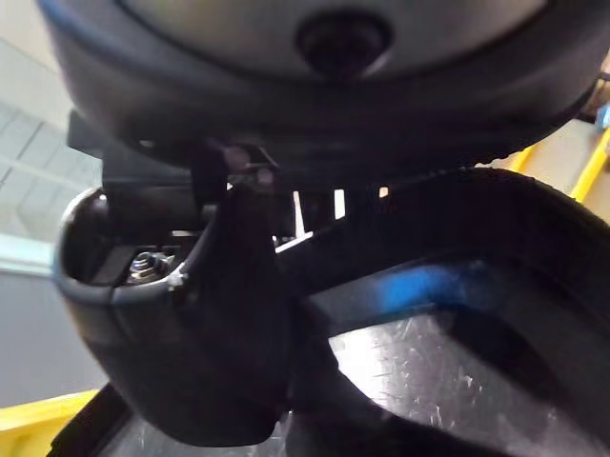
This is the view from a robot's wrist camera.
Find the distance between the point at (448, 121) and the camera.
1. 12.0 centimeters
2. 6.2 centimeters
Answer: 2
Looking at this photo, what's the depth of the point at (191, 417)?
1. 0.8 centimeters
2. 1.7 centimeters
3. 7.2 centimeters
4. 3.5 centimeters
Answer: 3
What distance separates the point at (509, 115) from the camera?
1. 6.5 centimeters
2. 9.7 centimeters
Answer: 1
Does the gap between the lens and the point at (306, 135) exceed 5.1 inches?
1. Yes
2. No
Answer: 2
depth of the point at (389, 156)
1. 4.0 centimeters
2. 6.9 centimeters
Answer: 2
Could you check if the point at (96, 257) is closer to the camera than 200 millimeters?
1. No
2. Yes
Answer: 2
